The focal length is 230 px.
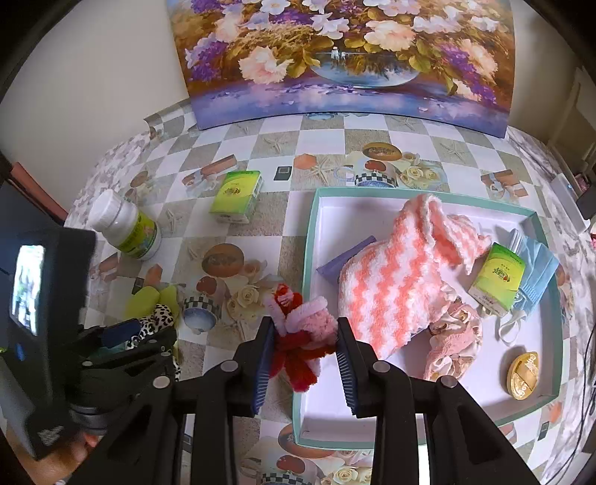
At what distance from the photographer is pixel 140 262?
0.269 m

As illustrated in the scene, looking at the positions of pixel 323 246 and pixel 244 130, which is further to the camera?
pixel 244 130

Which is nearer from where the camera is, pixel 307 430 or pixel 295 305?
pixel 295 305

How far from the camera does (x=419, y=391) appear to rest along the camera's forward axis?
6.6 cm

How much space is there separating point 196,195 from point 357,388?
31.6cm

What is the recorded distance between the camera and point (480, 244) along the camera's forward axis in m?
0.185

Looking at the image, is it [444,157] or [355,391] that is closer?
[355,391]

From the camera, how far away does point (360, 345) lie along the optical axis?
9.2 centimetres

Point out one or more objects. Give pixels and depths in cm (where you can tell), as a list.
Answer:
- pink scrunchie [453,336]: 14.2 cm
- tissue pack [497,276]: 16.0 cm
- teal-edged white tray [309,239]: 20.6 cm
- flower painting [343,56]
- blue mask [536,269]

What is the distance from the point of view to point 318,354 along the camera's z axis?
107 millimetres

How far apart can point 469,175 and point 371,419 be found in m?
0.321

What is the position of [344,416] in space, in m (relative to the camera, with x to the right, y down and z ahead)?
(0.037, 0.136, 0.167)

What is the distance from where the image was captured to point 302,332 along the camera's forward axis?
0.353ft

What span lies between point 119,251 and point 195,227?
6.40 inches

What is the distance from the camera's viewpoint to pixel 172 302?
0.751 ft

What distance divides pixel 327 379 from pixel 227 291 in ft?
0.439

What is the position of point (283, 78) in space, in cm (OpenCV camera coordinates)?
(-3.0, -29.9, 28.4)

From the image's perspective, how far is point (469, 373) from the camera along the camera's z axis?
157 millimetres
